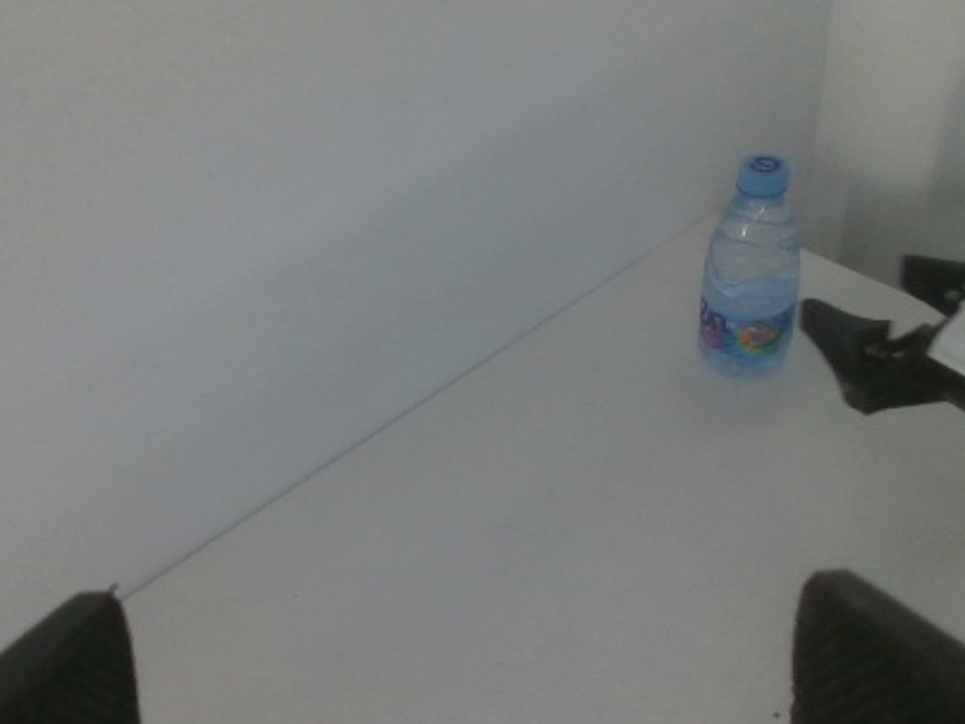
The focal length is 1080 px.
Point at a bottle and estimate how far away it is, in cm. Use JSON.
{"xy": [748, 304], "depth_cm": 74.7}
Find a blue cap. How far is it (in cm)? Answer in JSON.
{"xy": [765, 168], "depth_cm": 69.9}
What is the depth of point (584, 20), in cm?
73.4
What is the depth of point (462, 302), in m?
0.796
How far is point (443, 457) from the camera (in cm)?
78.1
